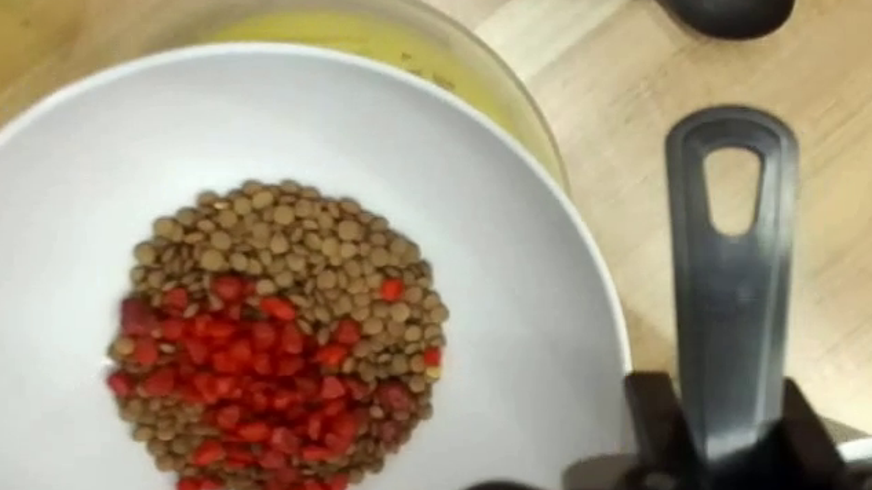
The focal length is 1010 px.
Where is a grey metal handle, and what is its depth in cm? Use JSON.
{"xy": [730, 269], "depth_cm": 14.3}
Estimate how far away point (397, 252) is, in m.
0.283
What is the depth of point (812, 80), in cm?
39.6
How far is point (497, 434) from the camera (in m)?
0.291
